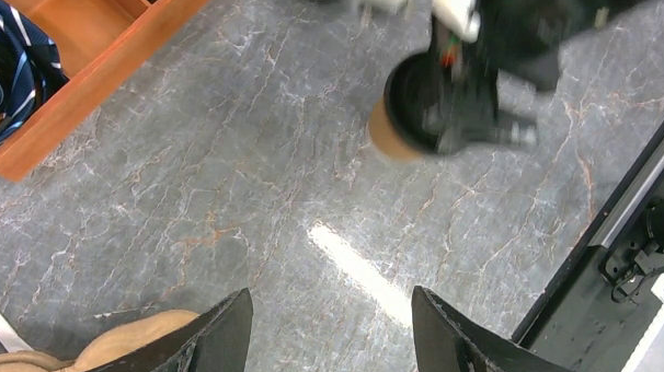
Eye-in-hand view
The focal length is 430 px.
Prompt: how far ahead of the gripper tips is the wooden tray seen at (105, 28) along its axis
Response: about 29.7cm

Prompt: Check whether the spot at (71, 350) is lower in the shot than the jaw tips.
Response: yes

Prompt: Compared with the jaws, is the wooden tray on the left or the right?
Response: left

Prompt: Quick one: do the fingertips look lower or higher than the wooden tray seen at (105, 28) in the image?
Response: lower

